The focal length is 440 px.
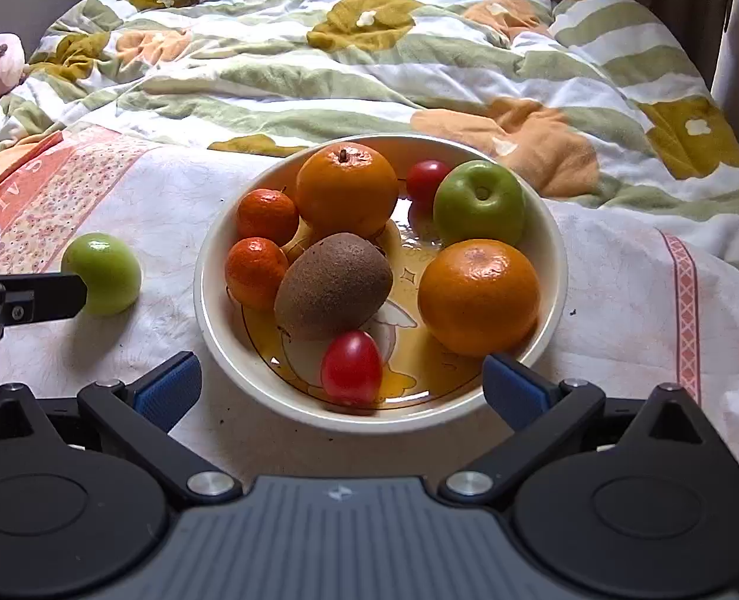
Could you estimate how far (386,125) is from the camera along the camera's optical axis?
0.607m

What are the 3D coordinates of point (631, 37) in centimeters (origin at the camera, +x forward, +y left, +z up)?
(67.0, -56.2, 52.0)

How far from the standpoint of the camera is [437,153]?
0.275 m

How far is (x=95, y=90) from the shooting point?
853mm

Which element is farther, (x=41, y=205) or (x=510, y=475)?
(x=41, y=205)

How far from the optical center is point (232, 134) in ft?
2.253

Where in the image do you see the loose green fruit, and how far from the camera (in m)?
(102, 273), 0.230 m

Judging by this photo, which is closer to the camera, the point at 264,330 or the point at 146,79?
the point at 264,330

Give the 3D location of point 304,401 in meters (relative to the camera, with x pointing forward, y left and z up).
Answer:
(0.198, 0.029, -0.047)

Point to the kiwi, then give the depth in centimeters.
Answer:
(333, 287), 20.5 centimeters

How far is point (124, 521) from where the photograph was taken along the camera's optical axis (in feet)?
0.150

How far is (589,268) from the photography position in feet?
0.816

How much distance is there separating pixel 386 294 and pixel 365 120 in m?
0.486

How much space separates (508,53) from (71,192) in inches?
27.96

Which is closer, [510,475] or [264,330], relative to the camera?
[510,475]

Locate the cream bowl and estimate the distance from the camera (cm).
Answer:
[214,314], 21.7 cm

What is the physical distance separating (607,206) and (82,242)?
569mm

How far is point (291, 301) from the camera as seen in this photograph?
211mm

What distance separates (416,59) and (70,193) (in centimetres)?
60.2

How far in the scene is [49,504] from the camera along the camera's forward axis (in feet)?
0.146
